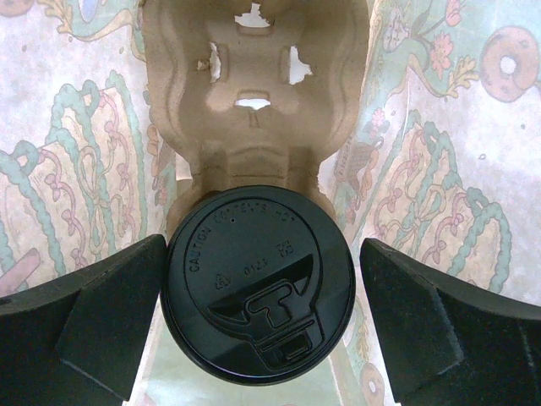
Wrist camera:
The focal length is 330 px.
<question>Tell me how far the end effector's fingertips are from the takeout coffee at (258, 283). (Unit: inches)</question>
<answer>Distance is 0.7in.</answer>
